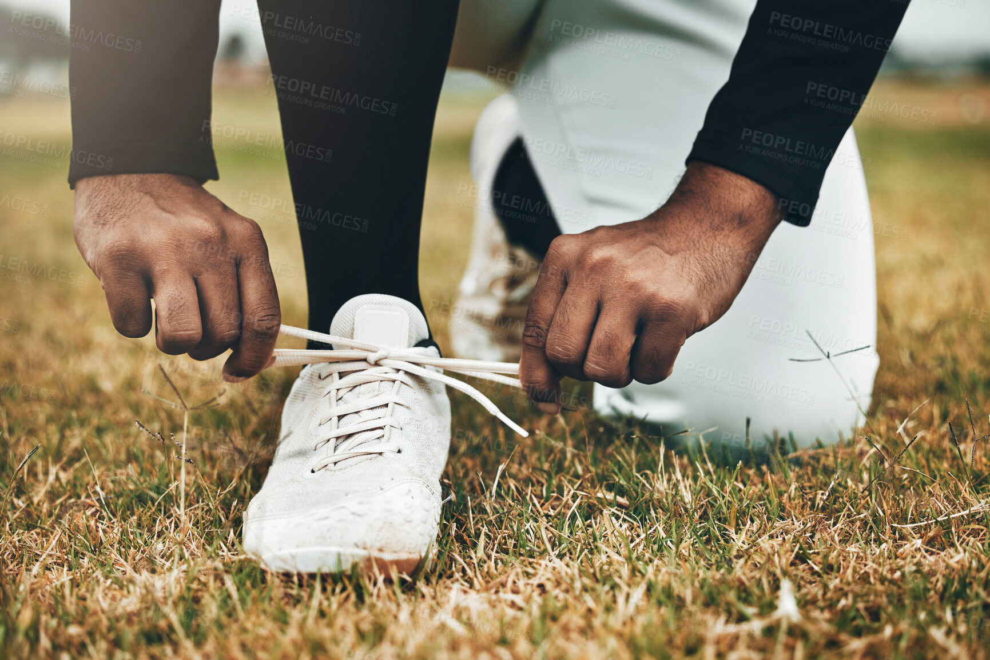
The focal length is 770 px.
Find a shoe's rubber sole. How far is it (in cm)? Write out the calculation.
Pixel: (338, 561)
Edges: (255, 555), (420, 561)
Span in the image = √((420 - 255)² + (561 - 555)²) = 165 px
True span ≈ 8.2 cm
Depth = focal length × true span / span in the image = 770 × 8.2 / 165 = 38.3 cm
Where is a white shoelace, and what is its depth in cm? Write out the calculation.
Pixel: (381, 371)
Edges: (270, 365), (520, 387)
Span in the image = √((520 - 270)² + (387 - 365)²) = 251 px
True span ≈ 15.8 cm
Depth = focal length × true span / span in the image = 770 × 15.8 / 251 = 48.5 cm
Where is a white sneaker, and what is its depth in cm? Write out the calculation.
Pixel: (360, 444)
Edges: (315, 571), (412, 306)
Span in the image = √((412 - 315)² + (571 - 306)²) = 282 px
True span ≈ 16.7 cm
Depth = focal length × true span / span in the image = 770 × 16.7 / 282 = 45.6 cm
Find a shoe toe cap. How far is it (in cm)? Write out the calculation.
Pixel: (349, 523)
Edges: (243, 530), (437, 518)
Span in the image = √((437 - 243)² + (530 - 518)²) = 194 px
True span ≈ 9.9 cm
Depth = focal length × true span / span in the image = 770 × 9.9 / 194 = 39.3 cm
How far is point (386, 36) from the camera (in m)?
0.485
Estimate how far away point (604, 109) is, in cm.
63.7
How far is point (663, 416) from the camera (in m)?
0.593
